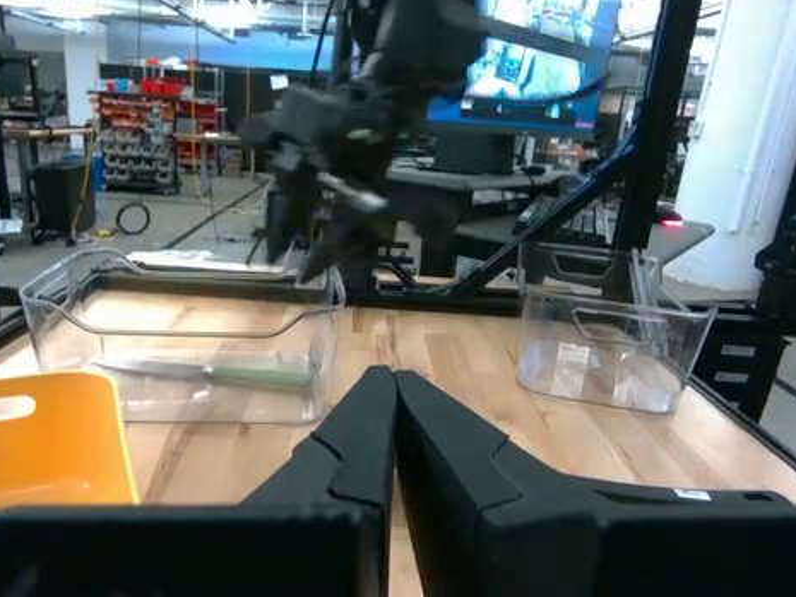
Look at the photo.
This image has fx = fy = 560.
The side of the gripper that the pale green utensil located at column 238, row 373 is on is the left.
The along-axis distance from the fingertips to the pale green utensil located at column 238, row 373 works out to 0.288 m.
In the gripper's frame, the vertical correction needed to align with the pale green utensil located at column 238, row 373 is 0.150 m down.
